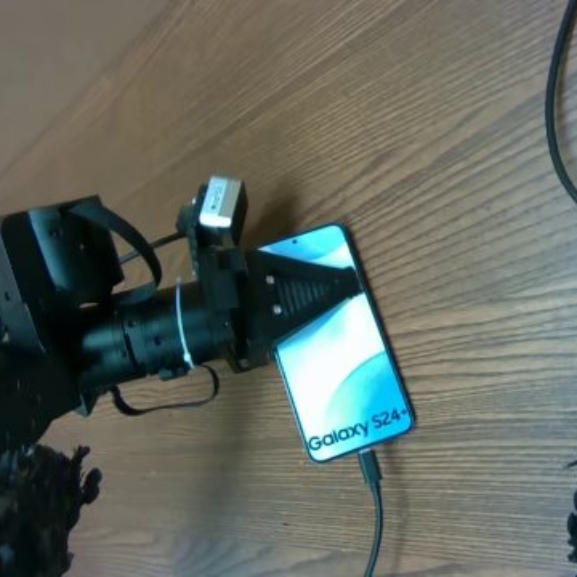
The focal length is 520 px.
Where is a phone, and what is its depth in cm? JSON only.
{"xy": [335, 361], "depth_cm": 37.5}
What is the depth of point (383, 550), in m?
0.380
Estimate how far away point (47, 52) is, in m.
0.586
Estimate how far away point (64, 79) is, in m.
0.635
